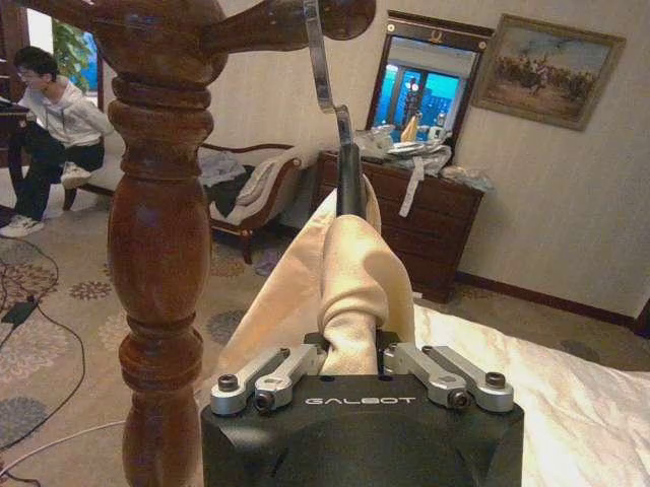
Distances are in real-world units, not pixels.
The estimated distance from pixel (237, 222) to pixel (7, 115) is 1.55 m.
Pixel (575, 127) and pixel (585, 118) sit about 0.08 m from each other.
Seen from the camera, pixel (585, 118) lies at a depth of 2.88 m.
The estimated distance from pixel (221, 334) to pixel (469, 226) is 1.82 m.
